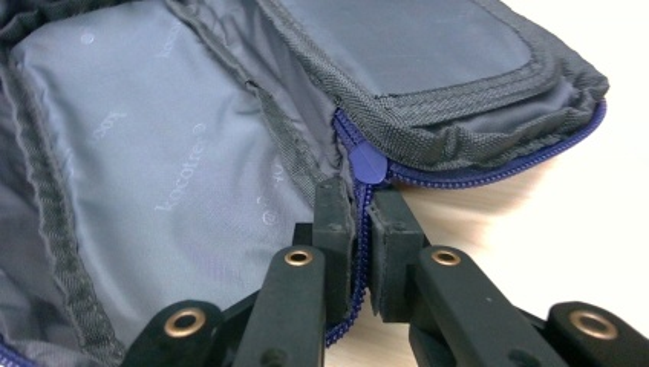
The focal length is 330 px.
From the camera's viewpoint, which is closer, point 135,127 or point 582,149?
point 582,149

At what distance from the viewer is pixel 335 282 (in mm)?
77

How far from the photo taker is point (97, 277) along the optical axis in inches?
5.31

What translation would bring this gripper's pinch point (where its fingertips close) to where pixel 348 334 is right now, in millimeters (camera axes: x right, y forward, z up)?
(0, 2, -46)

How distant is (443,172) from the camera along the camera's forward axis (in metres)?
0.091

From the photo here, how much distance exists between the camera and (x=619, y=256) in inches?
4.42

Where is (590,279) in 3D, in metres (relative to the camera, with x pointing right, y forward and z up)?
(0.089, 0.111, -0.032)

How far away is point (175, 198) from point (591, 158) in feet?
0.576

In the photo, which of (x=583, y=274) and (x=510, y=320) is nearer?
(x=510, y=320)

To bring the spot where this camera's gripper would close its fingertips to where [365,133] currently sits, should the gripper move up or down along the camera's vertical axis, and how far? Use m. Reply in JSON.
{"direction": "up", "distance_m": 0.020}

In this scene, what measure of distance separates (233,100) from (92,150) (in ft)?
0.272

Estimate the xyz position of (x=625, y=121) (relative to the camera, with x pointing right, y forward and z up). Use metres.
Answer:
(0.121, 0.133, 0.025)

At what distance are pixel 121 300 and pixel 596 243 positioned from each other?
6.82 inches

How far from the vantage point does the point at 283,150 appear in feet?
0.464

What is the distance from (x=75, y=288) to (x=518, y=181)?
179mm

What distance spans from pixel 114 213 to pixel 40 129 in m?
0.085

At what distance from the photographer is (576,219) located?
0.120 metres

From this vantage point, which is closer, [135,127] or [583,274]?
[583,274]

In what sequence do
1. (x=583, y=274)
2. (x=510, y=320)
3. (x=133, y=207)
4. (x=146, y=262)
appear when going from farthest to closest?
(x=133, y=207), (x=146, y=262), (x=583, y=274), (x=510, y=320)

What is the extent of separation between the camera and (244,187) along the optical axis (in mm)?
143

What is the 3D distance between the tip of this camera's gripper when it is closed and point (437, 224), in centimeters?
3.8

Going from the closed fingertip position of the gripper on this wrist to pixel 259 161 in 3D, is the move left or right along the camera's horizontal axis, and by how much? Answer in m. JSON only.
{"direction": "left", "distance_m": 0.037}

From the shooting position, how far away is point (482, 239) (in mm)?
121

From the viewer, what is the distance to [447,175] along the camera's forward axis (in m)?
0.090

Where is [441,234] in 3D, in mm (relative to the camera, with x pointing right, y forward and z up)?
(44, 124, -19)

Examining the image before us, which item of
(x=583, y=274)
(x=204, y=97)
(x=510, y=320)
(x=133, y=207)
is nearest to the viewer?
(x=510, y=320)

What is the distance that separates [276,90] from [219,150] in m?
0.040
